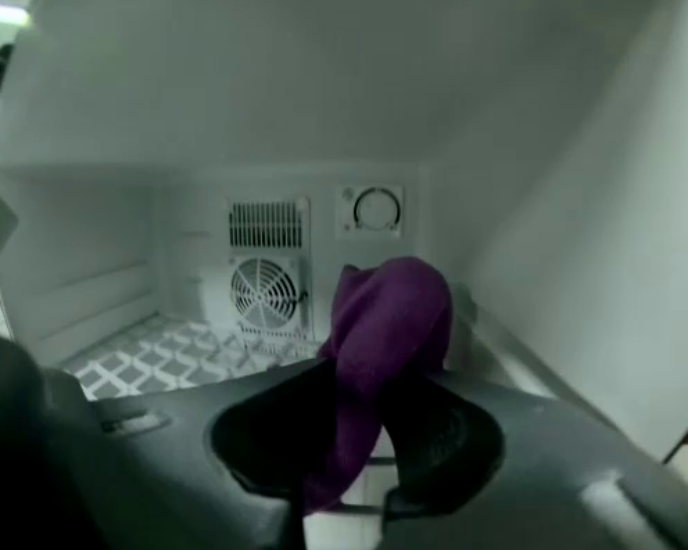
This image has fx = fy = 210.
Q1. Tell me how far into the scene the round dial seen at (375, 211) sits, measured from the camera.
A1. Approximately 17.8 centimeters.

Q2. Tell me how far into the scene the slatted vent seen at (267, 226) sits, measured from the camera.
A2. Approximately 20.0 centimeters.

Q3. Tell me how far into the scene the spot at pixel (427, 330) sits, measured from the camera.
A3. Approximately 8.4 centimeters.

